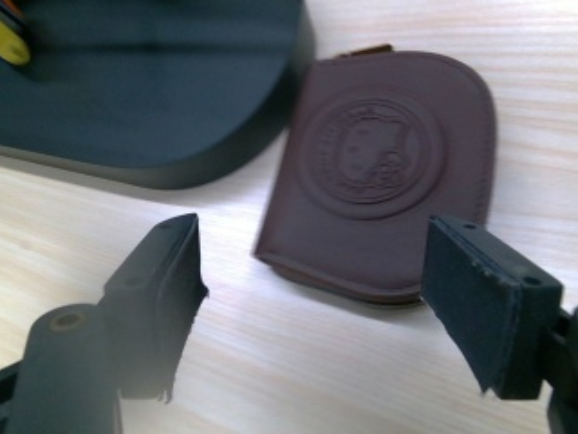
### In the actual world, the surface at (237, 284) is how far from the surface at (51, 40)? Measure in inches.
about 9.5 inches

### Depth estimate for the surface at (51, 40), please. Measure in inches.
about 11.1 inches

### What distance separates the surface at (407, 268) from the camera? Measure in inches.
about 5.6 inches

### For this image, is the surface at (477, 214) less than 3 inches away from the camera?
no

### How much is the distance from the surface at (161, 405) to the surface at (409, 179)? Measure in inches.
about 5.8 inches

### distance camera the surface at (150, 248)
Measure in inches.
about 3.3 inches

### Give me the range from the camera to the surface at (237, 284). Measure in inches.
about 7.3 inches

